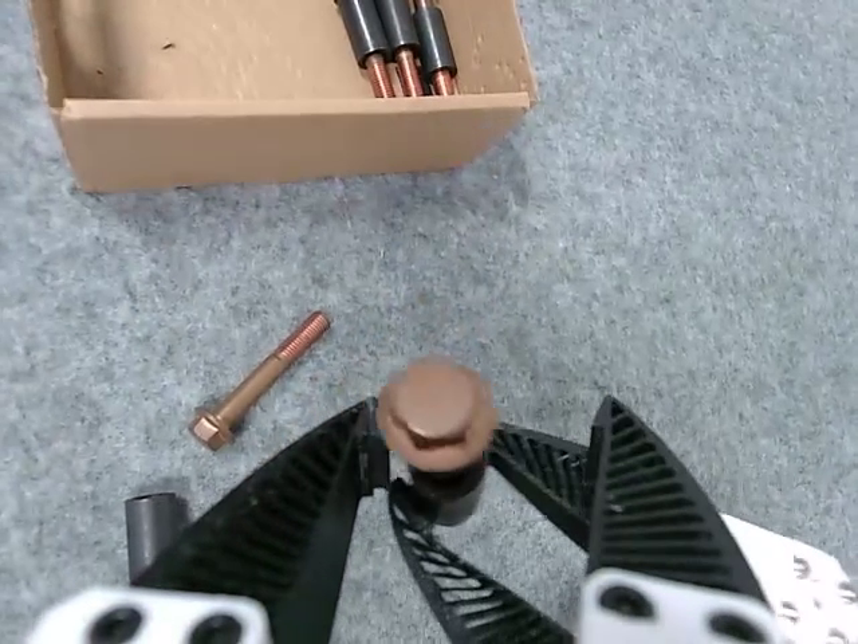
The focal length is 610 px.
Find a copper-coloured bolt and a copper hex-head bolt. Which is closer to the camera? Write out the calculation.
Copper-coloured bolt: at (377, 67), depth ≈ 30.6 cm
Copper hex-head bolt: at (212, 425), depth ≈ 24.6 cm
Compare the depths: 24.6 < 30.6
Answer: copper hex-head bolt
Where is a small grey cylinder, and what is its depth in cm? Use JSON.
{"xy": [156, 517], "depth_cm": 23.1}
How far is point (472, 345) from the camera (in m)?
0.307
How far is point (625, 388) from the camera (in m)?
0.331
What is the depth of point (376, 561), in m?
0.266
